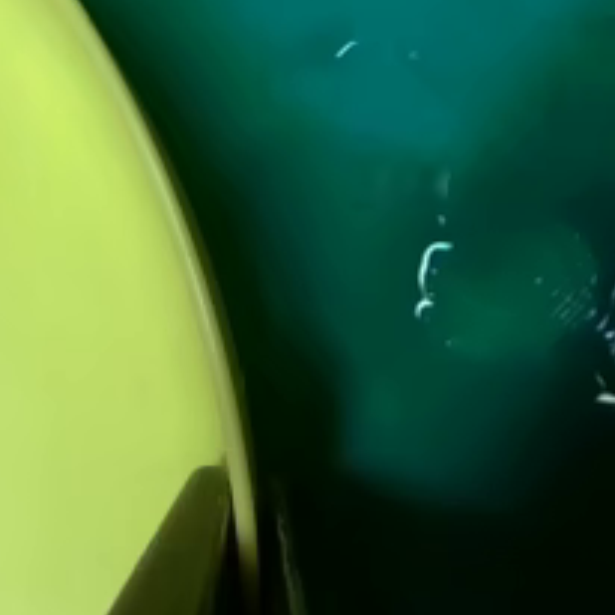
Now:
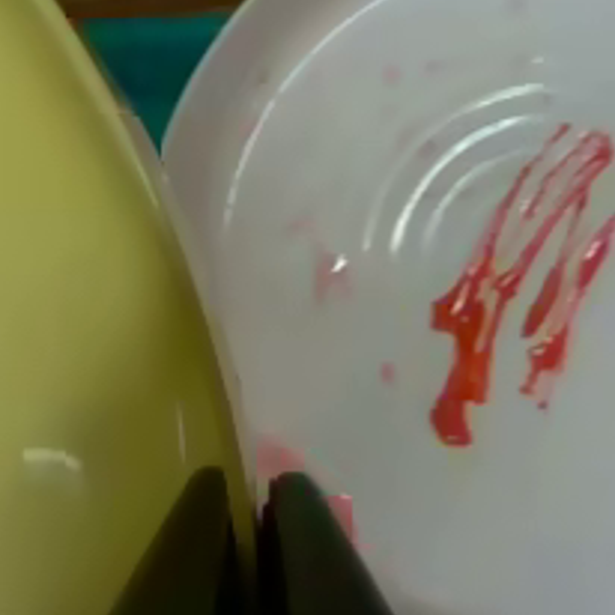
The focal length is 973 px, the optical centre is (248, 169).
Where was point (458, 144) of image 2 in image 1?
out of view
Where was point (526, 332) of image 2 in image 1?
out of view
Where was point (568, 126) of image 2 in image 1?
out of view
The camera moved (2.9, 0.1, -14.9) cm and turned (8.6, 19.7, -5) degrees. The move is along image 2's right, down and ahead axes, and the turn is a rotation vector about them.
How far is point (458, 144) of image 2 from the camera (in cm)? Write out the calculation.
Match in image 1: out of view, so can't triangulate
Depth by eye ≈ 22.6 cm
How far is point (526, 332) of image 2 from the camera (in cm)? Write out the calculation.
Match in image 1: out of view, so can't triangulate
Depth by eye ≈ 21.9 cm
